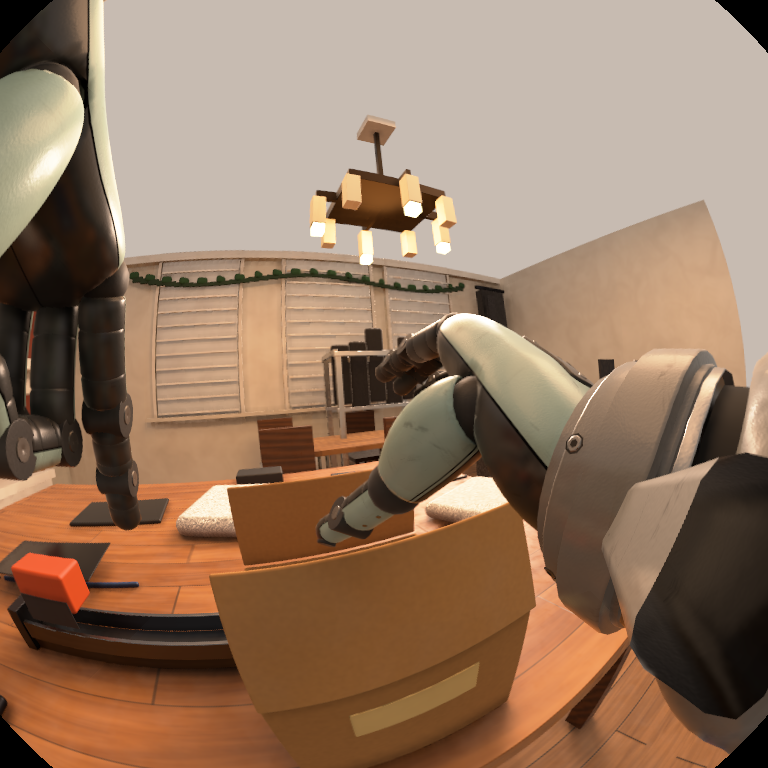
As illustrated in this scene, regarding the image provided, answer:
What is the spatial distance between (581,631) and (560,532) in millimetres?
442

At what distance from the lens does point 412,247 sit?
5.943ft

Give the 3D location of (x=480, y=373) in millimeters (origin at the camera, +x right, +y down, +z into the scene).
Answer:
(28, -3, 87)

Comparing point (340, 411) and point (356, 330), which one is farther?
point (356, 330)

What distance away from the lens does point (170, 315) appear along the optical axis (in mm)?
2804

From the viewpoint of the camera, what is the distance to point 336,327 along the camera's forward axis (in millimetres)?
3624

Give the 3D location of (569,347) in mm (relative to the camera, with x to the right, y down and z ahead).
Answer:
(2620, -515, 3752)

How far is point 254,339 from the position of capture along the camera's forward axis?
3262 mm

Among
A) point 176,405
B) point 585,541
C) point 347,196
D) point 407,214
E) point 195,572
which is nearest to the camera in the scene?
point 585,541

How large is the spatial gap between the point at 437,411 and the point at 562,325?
4.603 m

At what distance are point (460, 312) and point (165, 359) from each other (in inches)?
159.82

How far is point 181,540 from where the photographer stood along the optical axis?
0.595 m

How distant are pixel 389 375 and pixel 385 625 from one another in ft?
0.539

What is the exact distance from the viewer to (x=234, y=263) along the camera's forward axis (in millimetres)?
3131

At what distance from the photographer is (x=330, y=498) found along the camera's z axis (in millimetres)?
322

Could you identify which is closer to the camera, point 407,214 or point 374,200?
point 407,214

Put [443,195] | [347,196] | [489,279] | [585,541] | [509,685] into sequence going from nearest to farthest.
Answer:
1. [585,541]
2. [509,685]
3. [347,196]
4. [443,195]
5. [489,279]

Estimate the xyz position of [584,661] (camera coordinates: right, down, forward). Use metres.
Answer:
(0.243, 0.337, 0.201)

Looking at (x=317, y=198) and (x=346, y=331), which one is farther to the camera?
(x=346, y=331)

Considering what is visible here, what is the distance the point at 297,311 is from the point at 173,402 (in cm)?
178.2

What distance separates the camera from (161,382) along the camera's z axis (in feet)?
8.996

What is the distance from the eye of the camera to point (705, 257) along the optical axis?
5.772 feet

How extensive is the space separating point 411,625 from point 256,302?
3.652m
